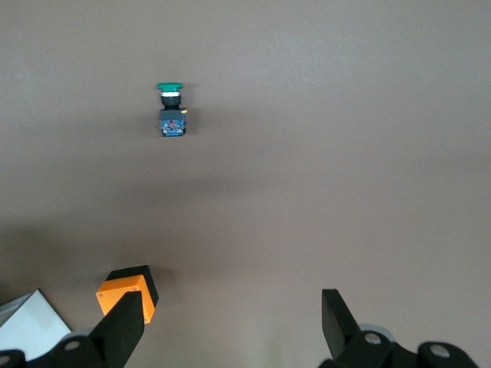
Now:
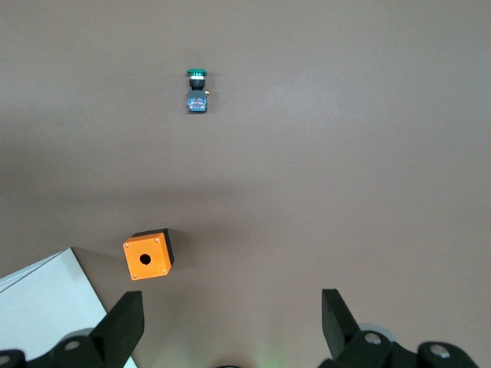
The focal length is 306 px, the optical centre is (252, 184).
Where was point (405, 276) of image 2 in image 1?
[413, 303]
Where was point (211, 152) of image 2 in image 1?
[193, 180]
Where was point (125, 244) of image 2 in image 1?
[99, 293]
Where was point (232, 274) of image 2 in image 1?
[224, 308]
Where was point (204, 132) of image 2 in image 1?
[184, 157]
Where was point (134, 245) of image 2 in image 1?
[110, 294]
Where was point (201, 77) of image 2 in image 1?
[176, 93]
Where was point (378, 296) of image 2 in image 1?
[383, 323]
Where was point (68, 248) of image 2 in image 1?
[36, 290]
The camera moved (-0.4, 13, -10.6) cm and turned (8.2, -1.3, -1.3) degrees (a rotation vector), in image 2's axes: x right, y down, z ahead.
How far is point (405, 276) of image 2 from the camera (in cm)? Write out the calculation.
Same point in image 1: (413, 303)
Lens distortion: small
With the camera's turn undone = (413, 303) rotated by (-8.2, 1.3, 1.3) degrees = (430, 363)
Disparity in y = 363 - 276 = 87 px
Pixels from centre = 363 - 184 = 179 px
Depth = (focal length * move down - pixels from centre * move ahead) / disparity = (306 * 13 - 179 * (-10.6)) / 87 = (3978 - (-1897.4)) / 87 = 5875.4 / 87 = 67.5 cm
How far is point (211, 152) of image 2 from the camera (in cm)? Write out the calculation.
Same point in image 1: (193, 180)
Lens distortion: small
With the camera's turn undone = (193, 180) rotated by (-8.2, 1.3, 1.3) degrees = (199, 223)
Disparity in y = 223 - 152 = 71 px
Pixels from centre = 223 - 184 = 39 px
Depth = (focal length * move down - pixels from centre * move ahead) / disparity = (306 * 13 - 39 * (-10.6)) / 71 = (3978 - (-413.4)) / 71 = 4391.4 / 71 = 61.9 cm
